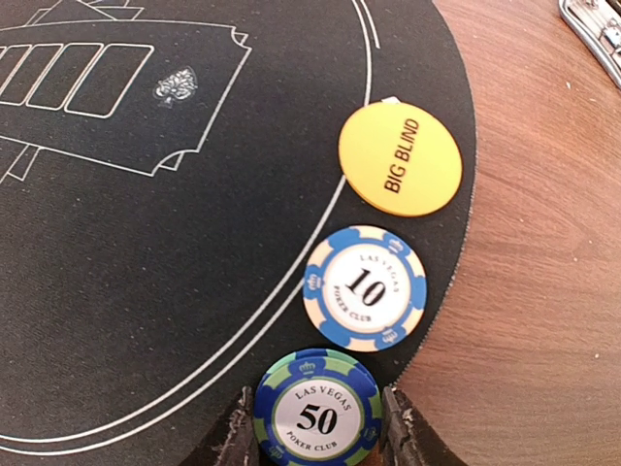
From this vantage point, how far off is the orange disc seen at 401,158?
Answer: 118 mm
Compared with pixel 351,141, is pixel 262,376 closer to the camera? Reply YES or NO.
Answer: YES
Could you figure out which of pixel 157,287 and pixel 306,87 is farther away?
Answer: Pixel 306,87
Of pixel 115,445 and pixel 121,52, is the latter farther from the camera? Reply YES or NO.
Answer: YES
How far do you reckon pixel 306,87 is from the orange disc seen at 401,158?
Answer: 50 mm
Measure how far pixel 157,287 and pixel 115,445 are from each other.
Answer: 62 mm
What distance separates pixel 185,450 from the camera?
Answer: 87 mm
